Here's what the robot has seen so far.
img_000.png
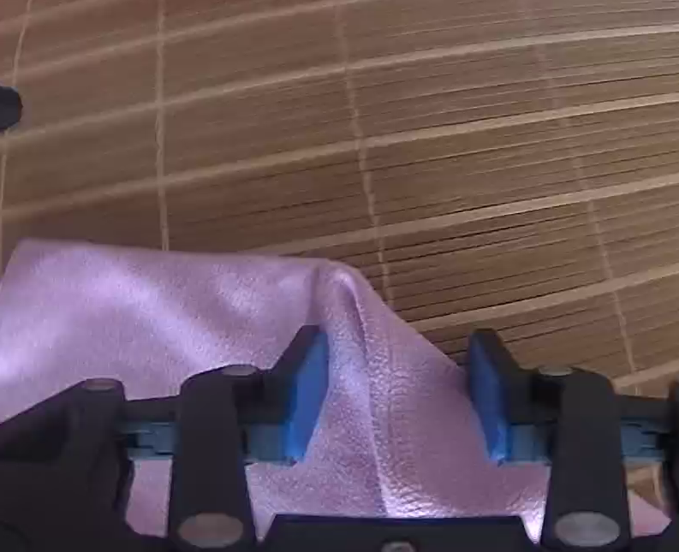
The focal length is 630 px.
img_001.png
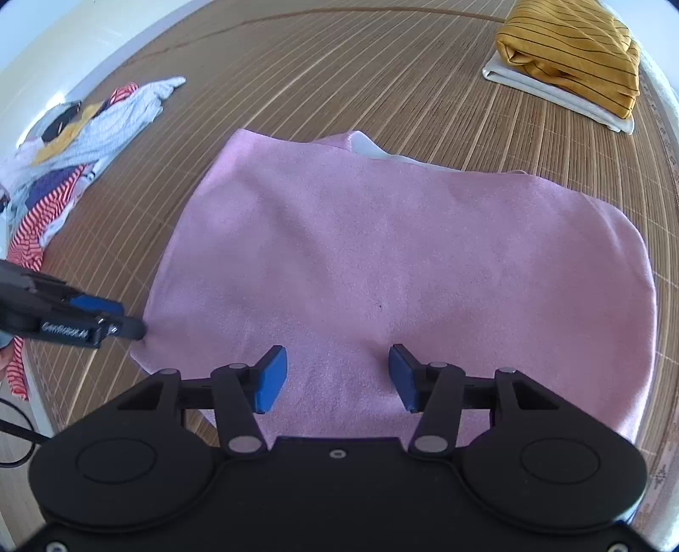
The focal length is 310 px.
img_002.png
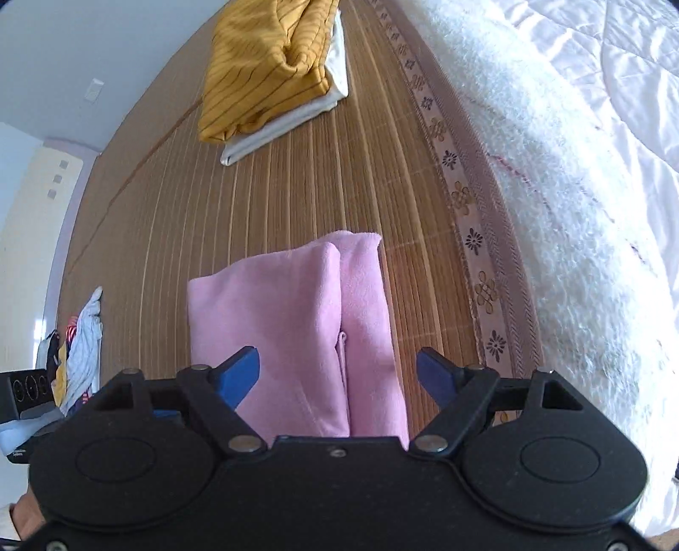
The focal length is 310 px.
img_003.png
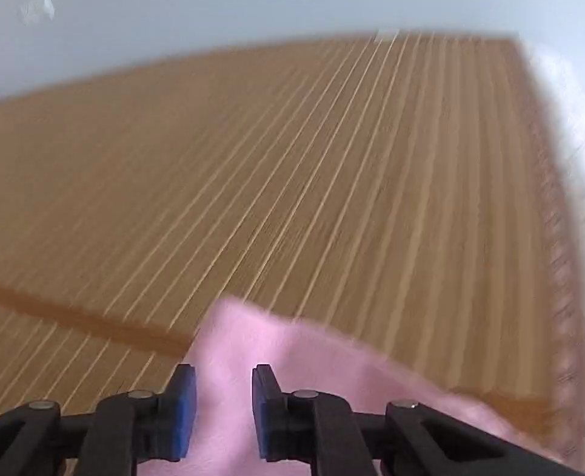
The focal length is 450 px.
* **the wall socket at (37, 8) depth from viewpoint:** 105.9 cm.
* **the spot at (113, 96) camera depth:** 95.9 cm.
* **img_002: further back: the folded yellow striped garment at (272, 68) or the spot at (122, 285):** The spot at (122, 285).
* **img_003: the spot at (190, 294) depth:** 41.3 cm.
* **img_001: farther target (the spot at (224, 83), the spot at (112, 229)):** The spot at (224, 83).
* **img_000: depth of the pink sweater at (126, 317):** 16.2 cm.
